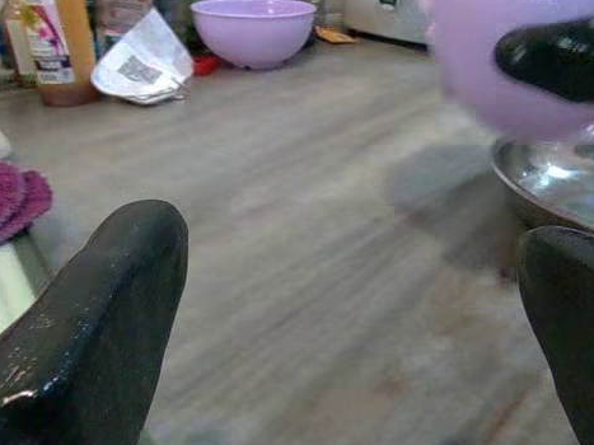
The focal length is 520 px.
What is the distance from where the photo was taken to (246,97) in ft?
1.62

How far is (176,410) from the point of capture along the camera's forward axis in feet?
0.60

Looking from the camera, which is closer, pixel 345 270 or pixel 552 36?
pixel 552 36

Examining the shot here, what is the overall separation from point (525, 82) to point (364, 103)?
0.32 meters

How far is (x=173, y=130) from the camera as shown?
41.9 cm

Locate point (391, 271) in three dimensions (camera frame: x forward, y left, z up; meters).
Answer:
(0.253, -0.047, -0.024)

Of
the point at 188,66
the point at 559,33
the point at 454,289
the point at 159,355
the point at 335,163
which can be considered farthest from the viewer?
the point at 188,66

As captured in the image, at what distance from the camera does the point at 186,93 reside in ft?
1.64

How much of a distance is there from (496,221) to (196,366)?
0.613 ft

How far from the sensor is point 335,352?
206 mm

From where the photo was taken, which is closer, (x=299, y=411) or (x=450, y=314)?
(x=299, y=411)

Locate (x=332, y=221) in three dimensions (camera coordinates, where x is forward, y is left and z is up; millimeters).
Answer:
(293, -21, 1)

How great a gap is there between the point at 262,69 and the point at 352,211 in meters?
0.33

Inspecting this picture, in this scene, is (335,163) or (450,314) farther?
(335,163)

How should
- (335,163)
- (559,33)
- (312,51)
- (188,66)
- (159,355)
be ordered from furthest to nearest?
(312,51) → (188,66) → (335,163) → (559,33) → (159,355)

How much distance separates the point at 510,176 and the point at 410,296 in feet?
0.37

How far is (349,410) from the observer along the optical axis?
0.600 feet

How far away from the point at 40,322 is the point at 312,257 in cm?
20.4

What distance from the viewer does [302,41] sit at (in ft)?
1.90

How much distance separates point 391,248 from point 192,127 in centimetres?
22.4

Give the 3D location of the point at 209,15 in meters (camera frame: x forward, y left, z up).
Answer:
(0.534, 0.092, 0.217)

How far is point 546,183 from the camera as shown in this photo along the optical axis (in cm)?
30.7

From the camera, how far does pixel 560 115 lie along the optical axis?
189mm
